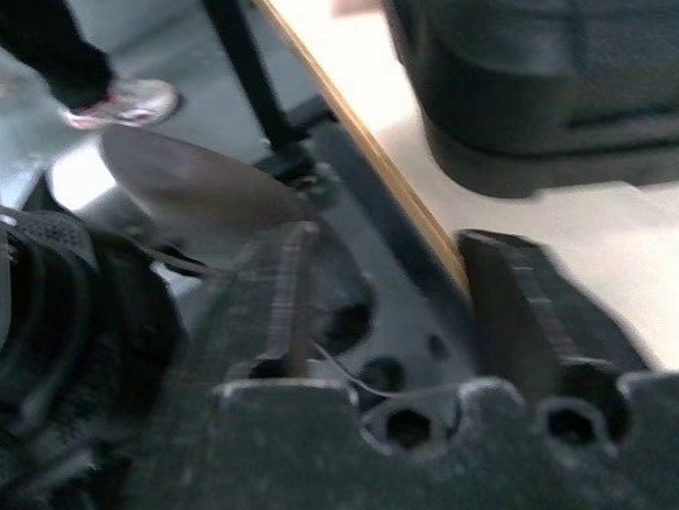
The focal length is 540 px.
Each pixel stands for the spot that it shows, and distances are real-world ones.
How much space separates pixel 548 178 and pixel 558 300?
6.9 centimetres

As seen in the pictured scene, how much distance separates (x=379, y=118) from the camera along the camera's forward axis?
18.4 centimetres

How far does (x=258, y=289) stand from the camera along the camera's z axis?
0.084m

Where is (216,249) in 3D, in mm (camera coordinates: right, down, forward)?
(-92, -5, 411)

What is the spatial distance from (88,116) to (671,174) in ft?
4.310

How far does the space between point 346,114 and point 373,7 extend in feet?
0.177

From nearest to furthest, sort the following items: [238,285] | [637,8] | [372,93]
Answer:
[238,285] → [637,8] → [372,93]

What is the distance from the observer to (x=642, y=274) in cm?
14.6

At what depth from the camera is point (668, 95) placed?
0.387 feet

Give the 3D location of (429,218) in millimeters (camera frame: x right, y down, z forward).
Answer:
(27, -11, 161)

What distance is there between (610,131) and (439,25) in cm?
4.8

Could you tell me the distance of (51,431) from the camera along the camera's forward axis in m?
0.231

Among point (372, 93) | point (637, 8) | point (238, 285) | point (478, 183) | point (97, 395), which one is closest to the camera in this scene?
point (238, 285)

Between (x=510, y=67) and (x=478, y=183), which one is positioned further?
(x=478, y=183)

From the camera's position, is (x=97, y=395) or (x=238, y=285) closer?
(x=238, y=285)

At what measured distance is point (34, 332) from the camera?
207 mm

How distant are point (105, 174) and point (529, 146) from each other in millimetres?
296

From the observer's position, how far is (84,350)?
0.752ft

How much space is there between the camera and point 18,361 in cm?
22.0

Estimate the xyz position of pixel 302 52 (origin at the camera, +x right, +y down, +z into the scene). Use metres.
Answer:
(-0.014, -0.078, 0.206)

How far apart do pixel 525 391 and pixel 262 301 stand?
39mm

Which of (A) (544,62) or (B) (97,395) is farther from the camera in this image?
(B) (97,395)

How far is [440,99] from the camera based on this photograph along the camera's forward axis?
13.0 centimetres
